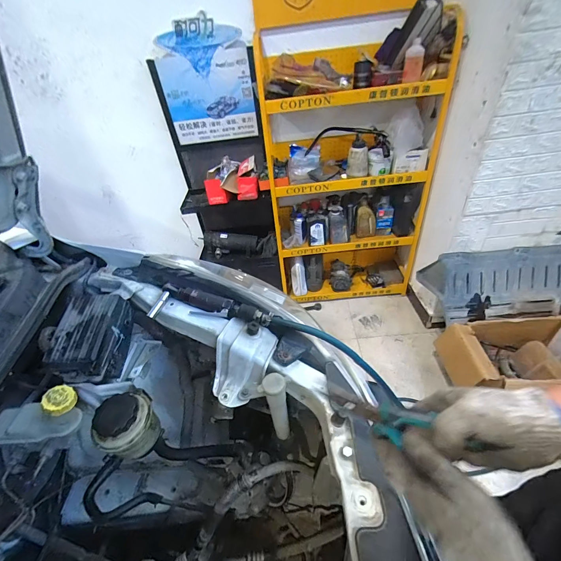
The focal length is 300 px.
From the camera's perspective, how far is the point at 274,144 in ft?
5.535

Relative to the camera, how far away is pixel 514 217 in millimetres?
1353

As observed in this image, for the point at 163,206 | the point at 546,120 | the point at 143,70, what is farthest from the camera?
the point at 163,206

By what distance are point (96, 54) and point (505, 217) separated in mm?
2035

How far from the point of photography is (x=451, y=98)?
134.4 cm

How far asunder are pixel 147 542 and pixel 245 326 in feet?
2.265

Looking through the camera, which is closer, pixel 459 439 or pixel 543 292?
pixel 459 439

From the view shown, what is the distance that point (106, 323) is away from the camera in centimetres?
54.7

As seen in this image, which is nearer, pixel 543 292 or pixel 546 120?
pixel 546 120

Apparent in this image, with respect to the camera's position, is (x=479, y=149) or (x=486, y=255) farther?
(x=486, y=255)

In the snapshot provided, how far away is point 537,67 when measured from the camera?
3.321 feet

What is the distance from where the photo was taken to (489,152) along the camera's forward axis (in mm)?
1192

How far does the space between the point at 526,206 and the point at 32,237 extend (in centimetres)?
176.3

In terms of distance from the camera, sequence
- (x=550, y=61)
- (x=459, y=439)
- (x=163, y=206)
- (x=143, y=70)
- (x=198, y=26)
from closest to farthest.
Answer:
(x=459, y=439), (x=550, y=61), (x=198, y=26), (x=143, y=70), (x=163, y=206)

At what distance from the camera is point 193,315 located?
590 millimetres

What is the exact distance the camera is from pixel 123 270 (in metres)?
0.674

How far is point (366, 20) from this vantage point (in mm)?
1375

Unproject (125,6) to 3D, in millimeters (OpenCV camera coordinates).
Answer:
(-686, -1214, 1311)

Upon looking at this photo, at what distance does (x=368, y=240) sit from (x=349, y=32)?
1.051 m

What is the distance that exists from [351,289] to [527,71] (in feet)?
4.379

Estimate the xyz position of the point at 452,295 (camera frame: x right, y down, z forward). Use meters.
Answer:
(0.857, 0.074, 1.473)

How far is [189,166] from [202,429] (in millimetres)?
1438

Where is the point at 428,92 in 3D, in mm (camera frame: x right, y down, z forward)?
(664, -842, 1326)
